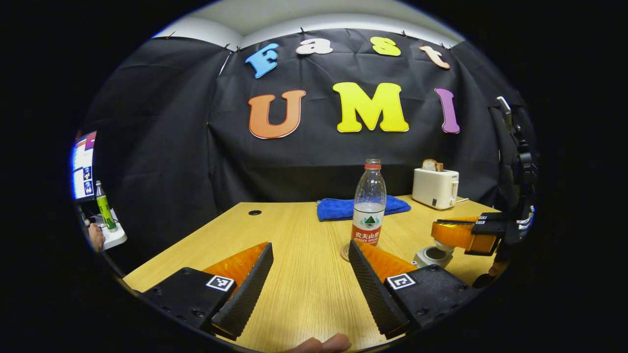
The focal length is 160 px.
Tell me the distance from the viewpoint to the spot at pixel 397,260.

94 mm or so.

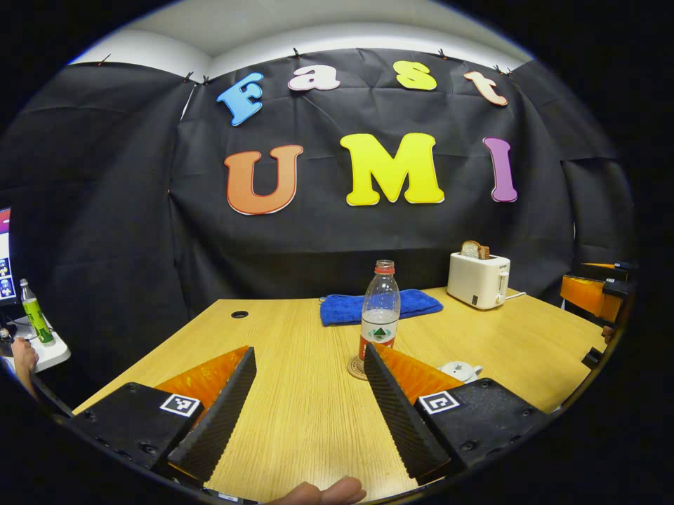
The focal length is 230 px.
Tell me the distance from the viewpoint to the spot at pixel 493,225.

667 mm or so.

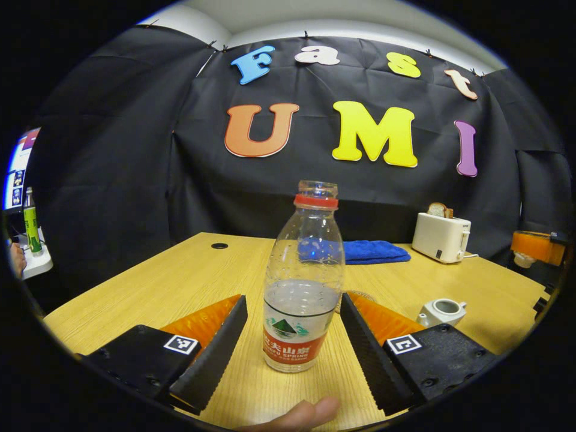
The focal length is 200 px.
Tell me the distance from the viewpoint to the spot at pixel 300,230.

112 mm or so.

